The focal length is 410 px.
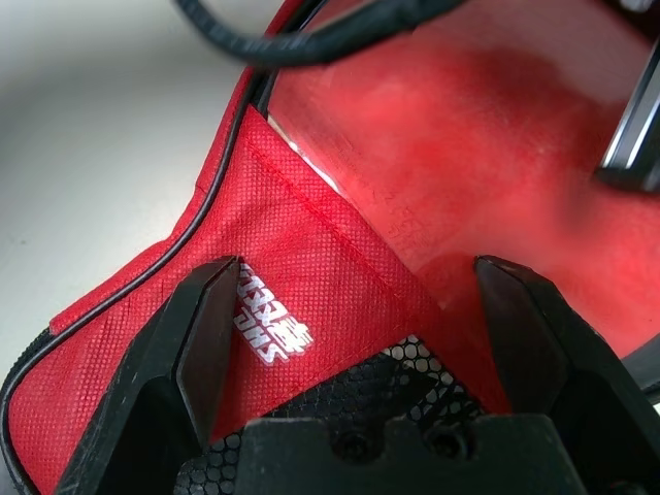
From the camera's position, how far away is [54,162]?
0.444 ft

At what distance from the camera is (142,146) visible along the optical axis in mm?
135

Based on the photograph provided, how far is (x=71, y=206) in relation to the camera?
13.3 cm

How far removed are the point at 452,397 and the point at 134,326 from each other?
0.093m

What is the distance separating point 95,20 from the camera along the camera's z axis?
0.141 m

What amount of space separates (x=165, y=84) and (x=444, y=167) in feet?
0.319

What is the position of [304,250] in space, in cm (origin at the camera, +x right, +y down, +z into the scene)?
(-0.5, 0.1, 11.3)

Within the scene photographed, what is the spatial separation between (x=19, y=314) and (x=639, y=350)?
19.2 centimetres

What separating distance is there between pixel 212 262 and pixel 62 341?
0.053m

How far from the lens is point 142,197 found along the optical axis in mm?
133

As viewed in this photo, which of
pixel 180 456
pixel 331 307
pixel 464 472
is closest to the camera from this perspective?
pixel 464 472

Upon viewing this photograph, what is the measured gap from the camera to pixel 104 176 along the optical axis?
134 mm

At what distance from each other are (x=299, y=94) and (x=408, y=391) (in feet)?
0.307

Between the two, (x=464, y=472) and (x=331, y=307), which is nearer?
(x=464, y=472)

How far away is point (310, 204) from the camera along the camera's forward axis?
11.5 centimetres

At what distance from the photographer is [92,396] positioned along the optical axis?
11.0cm

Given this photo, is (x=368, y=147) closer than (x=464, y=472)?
No

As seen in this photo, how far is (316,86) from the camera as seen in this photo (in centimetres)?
12.3

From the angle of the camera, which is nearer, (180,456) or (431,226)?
(180,456)

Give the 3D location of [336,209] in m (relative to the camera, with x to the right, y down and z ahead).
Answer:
(0.004, -0.011, 0.115)

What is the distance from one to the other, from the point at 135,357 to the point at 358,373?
6.1 cm

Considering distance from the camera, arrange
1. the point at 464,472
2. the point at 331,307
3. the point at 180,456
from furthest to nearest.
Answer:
1. the point at 331,307
2. the point at 180,456
3. the point at 464,472

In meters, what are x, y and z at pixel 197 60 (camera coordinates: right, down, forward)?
(-0.043, -0.064, 0.138)
